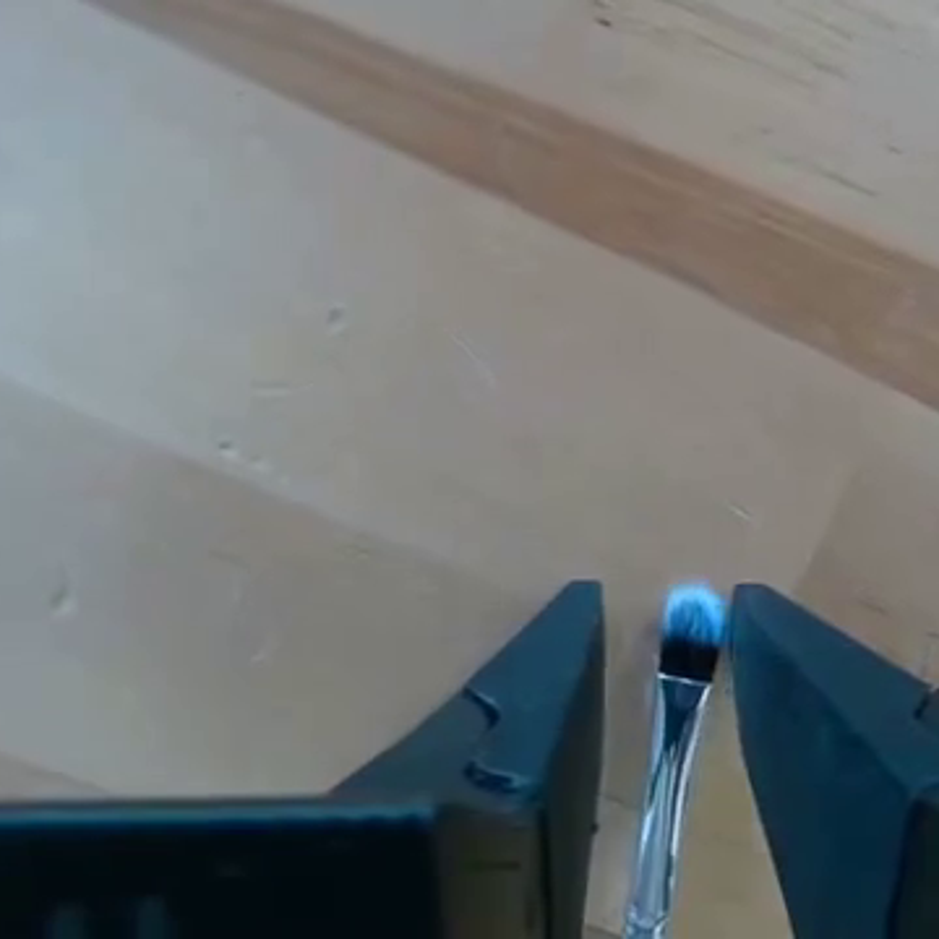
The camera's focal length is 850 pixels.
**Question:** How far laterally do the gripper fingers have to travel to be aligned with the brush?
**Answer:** right by 1 millimeter

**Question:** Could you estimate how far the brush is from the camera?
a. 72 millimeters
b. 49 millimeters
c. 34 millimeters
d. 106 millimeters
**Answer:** d

